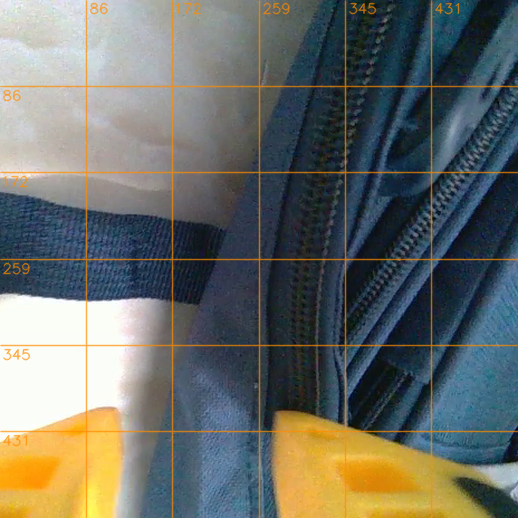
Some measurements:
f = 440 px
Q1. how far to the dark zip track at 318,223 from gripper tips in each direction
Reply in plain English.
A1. It's 0.9 inches right, 1.7 inches up and 0.4 inches forward.

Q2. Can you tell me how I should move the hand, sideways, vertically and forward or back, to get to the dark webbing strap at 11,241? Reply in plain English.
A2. Roughly 1.6 inches left, 1.4 inches up and 0.8 inches forward.

